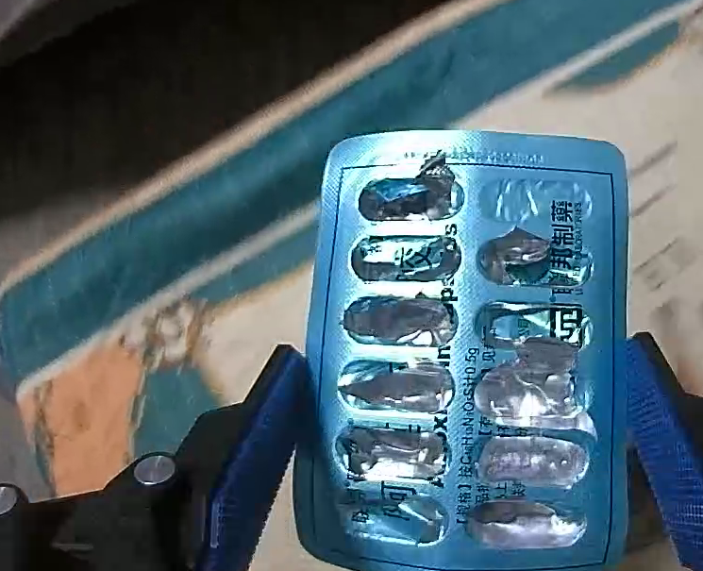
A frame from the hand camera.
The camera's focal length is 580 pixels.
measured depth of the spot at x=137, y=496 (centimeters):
7.5
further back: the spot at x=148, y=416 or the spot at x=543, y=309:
spot at x=148, y=416
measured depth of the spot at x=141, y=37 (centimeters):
66.4
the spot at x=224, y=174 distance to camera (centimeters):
27.1
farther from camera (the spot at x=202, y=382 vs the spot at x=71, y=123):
spot at x=71, y=123
